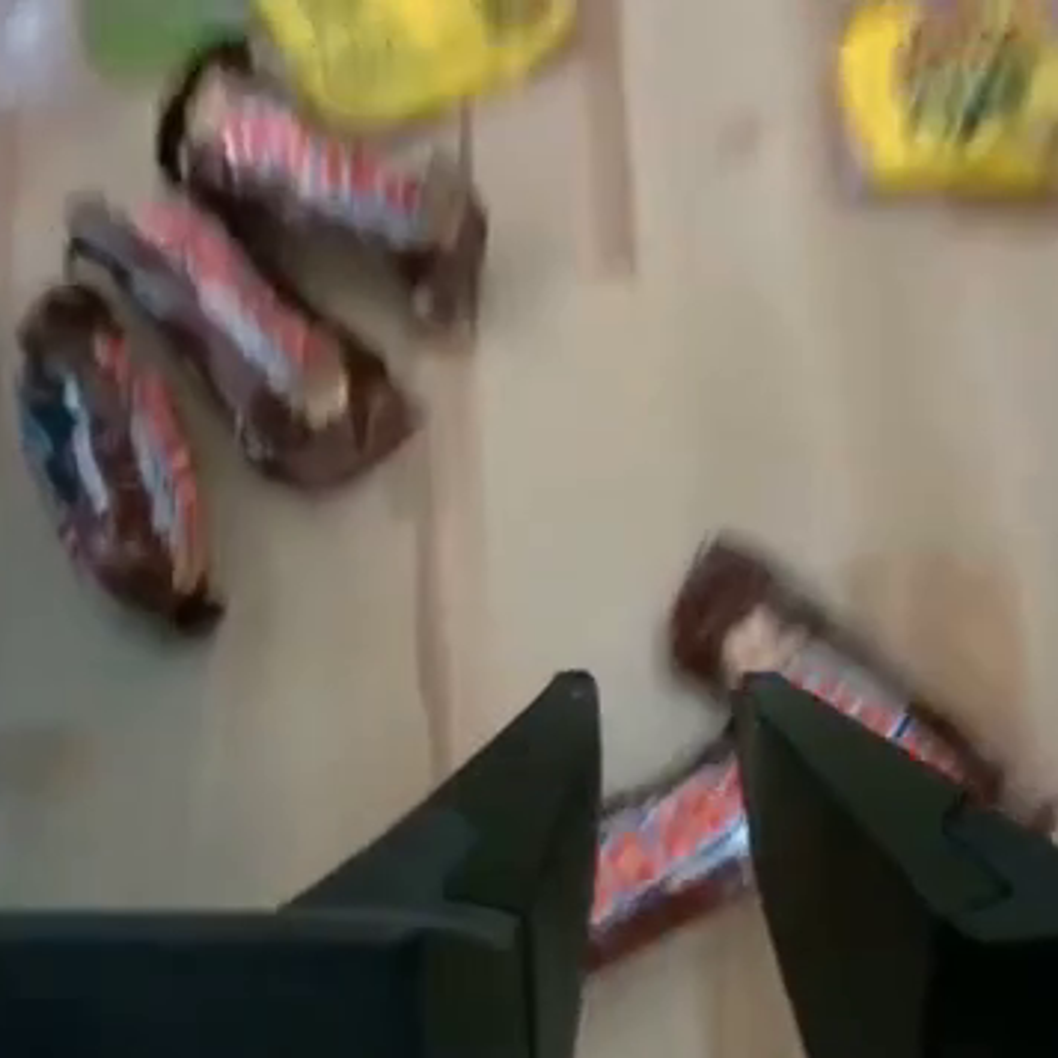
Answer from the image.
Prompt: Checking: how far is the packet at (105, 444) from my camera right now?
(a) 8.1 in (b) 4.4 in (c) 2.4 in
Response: (a)

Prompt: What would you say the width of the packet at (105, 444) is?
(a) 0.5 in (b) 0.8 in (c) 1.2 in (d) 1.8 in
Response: (c)

